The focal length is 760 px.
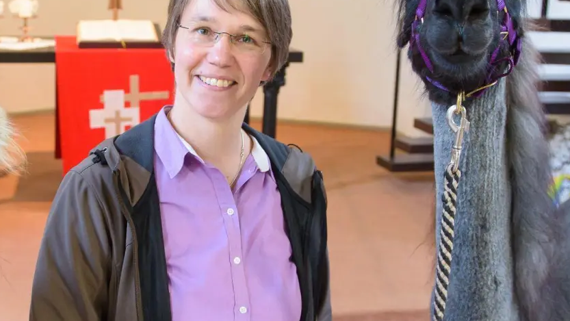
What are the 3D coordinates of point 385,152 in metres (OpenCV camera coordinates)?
(0.83, -0.06, 6.55)

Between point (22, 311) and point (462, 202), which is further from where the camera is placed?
point (22, 311)

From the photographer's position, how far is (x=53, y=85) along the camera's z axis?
25.1 ft

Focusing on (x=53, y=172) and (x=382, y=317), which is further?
(x=53, y=172)

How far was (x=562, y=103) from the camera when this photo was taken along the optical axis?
4427 millimetres

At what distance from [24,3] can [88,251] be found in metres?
4.15

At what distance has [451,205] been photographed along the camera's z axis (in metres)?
1.58

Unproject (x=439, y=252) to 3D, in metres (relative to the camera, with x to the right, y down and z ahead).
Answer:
(0.31, 0.19, 1.61)

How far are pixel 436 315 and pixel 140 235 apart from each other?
67cm

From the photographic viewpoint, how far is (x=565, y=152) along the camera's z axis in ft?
15.5

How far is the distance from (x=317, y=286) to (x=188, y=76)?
0.48m

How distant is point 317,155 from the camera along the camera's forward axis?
640 cm

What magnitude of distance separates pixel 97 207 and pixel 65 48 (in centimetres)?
351

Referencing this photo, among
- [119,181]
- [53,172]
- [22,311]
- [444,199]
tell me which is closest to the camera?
[119,181]

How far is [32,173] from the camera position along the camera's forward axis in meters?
5.37

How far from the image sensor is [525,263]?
1.67m

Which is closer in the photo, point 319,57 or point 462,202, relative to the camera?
point 462,202

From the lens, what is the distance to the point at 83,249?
1209 mm

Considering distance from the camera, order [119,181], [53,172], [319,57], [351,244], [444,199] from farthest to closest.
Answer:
[319,57]
[53,172]
[351,244]
[444,199]
[119,181]

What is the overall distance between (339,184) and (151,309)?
171 inches

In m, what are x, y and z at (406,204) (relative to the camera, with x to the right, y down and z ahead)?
(0.78, 0.29, 5.13)

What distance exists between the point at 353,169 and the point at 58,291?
4876 millimetres

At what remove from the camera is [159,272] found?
1.24 m
